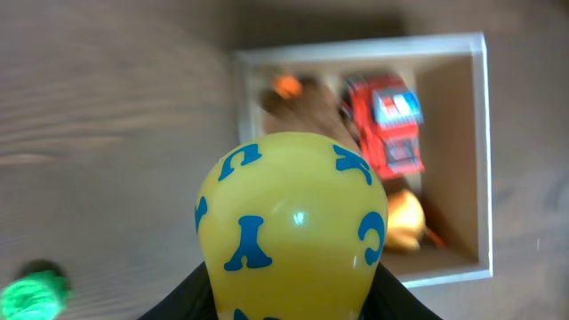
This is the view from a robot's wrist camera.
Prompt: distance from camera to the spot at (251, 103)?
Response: 11.8 in

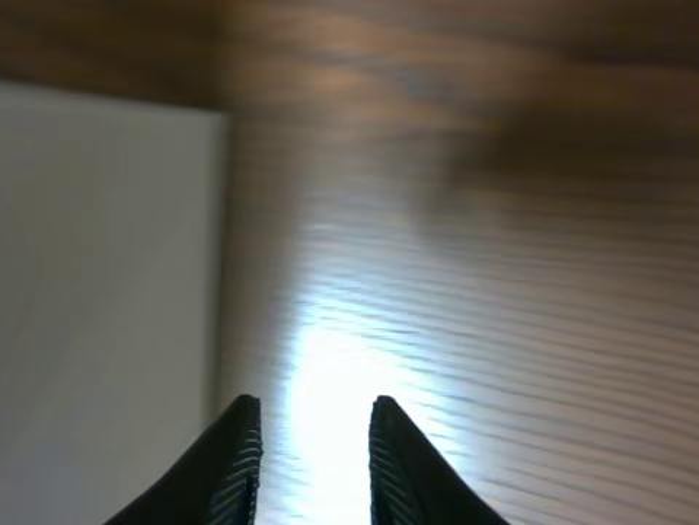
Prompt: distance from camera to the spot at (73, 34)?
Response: 6.4 in

